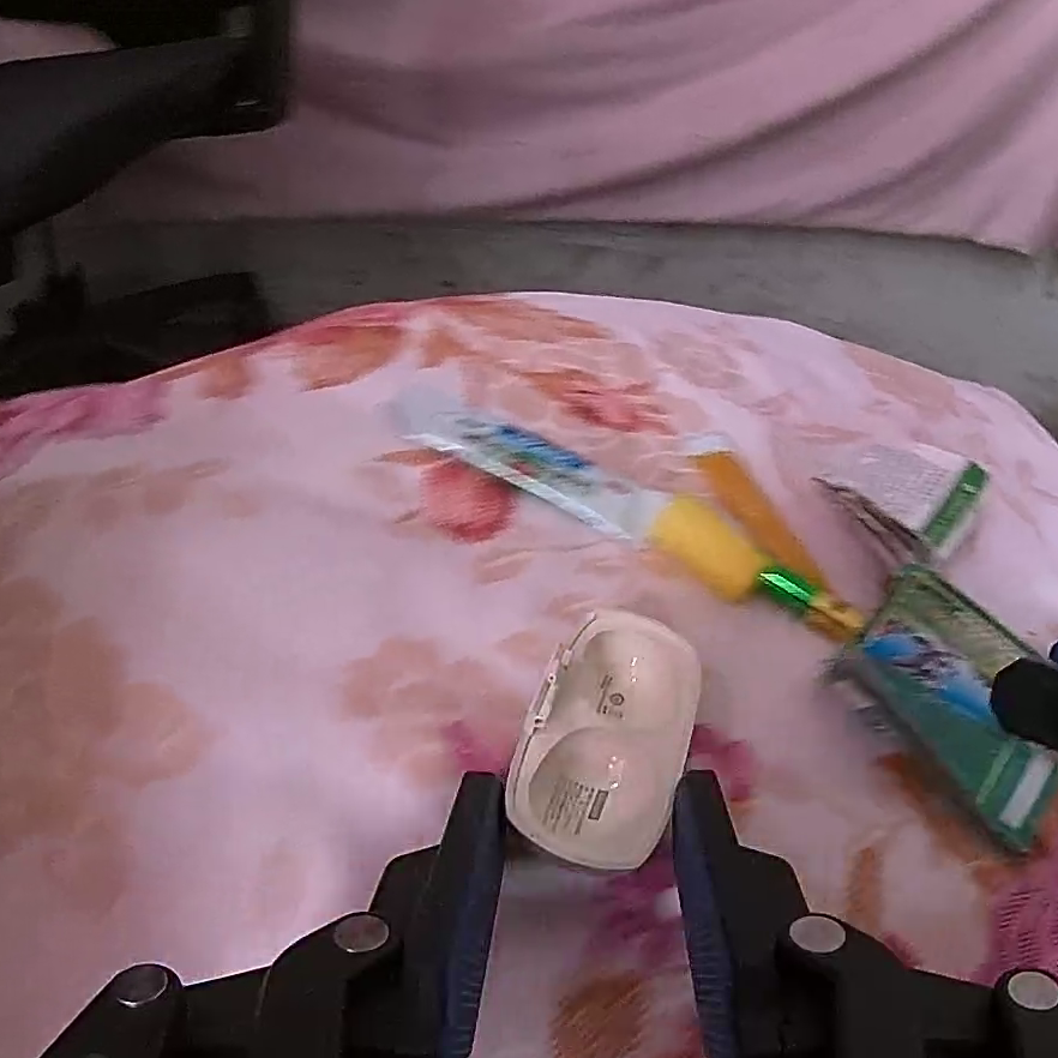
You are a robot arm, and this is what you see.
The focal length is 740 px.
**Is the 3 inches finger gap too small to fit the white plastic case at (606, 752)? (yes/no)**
no

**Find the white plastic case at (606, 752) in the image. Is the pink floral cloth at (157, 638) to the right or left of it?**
left

